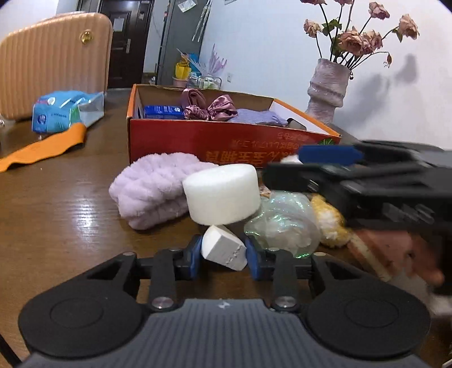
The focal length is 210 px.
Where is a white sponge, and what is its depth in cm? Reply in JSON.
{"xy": [222, 194], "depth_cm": 13.5}
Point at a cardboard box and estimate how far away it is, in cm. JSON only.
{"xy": [217, 142], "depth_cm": 24.0}
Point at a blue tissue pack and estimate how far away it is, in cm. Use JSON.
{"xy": [152, 111], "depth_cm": 35.8}
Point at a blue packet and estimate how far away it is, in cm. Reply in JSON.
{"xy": [60, 109], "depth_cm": 26.8}
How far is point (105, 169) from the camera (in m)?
0.233
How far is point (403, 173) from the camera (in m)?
0.080
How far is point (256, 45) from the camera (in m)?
1.344
